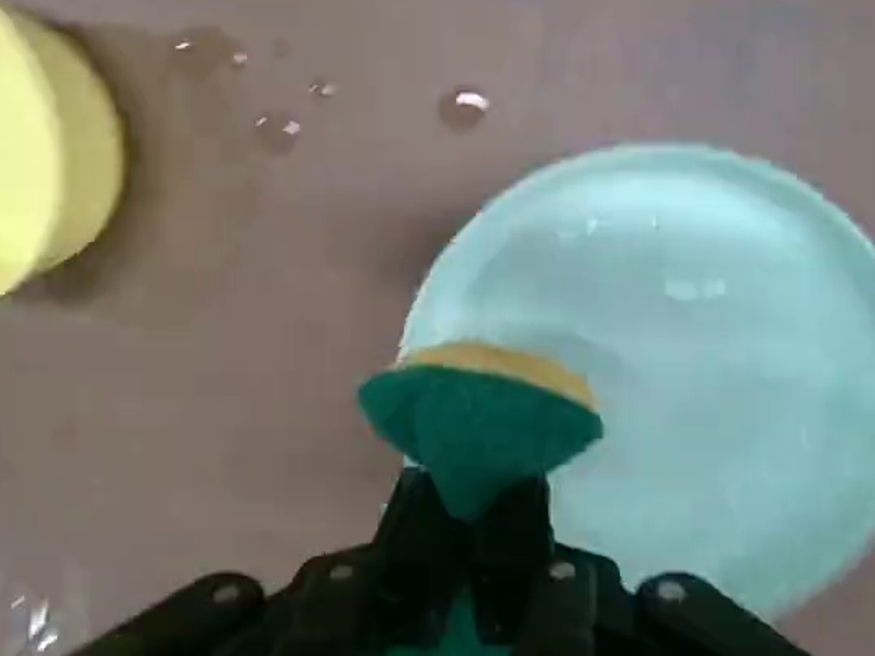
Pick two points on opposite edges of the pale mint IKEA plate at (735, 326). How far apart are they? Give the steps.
Physical size ≈ 17.8 cm
Opposite edges: (536, 173), (854, 560)
Size in the image = √((854 − 536)² + (560 − 173)²) = 501 px
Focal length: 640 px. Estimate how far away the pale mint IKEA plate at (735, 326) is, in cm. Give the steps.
Depth = focal length × physical size ÷ size in the image = 640 × 17.8 ÷ 501 = 22.7 cm
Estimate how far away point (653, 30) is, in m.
0.21
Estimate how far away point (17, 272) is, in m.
0.22
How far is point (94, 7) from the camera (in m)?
0.24
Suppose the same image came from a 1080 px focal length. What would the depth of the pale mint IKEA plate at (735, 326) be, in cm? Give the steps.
Depth = focal length × physical size ÷ size in the image = 1080 × 17.8 ÷ 501 = 38.4 cm
